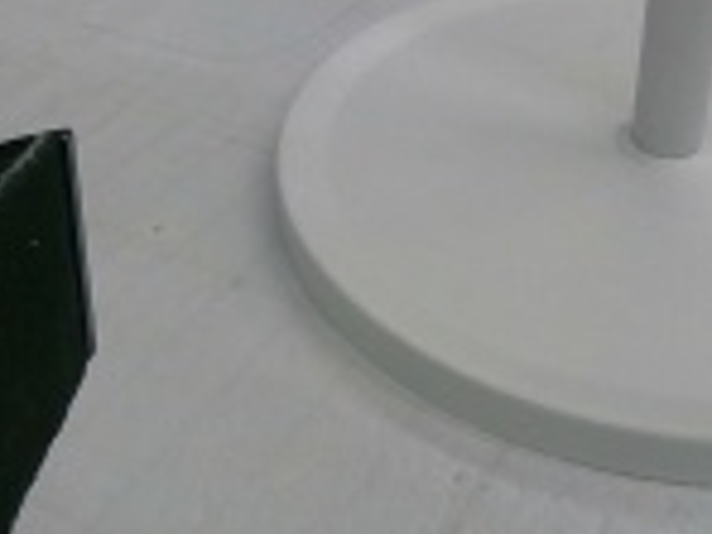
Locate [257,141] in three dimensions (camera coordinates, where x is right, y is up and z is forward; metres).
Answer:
(-0.029, 0.037, 0.302)

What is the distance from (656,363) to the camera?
0.706 feet

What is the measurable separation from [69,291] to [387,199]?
0.548 ft

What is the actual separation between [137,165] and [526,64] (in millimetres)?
119

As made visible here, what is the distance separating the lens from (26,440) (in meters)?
0.09

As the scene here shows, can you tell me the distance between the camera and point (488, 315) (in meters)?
0.23

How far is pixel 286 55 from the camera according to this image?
0.34 metres

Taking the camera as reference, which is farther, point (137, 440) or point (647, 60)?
point (647, 60)

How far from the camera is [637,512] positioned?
203 mm

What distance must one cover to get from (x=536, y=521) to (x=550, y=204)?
85 mm

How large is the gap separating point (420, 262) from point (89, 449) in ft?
0.27

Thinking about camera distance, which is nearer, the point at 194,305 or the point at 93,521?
the point at 93,521

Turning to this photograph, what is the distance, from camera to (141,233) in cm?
27.1

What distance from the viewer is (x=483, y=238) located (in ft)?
0.82

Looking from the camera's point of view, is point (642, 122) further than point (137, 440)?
Yes

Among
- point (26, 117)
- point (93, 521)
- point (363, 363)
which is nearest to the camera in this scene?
point (93, 521)

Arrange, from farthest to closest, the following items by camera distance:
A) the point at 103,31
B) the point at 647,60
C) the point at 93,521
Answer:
the point at 103,31 → the point at 647,60 → the point at 93,521

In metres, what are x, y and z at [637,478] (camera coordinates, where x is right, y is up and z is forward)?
(0.055, -0.041, 0.209)

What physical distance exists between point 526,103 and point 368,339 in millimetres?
99

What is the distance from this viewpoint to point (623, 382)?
0.21 meters

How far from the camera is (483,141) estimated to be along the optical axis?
0.28m

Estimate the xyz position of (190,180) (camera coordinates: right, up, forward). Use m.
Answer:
(-0.046, 0.024, 0.288)

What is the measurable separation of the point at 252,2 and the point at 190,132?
85 millimetres
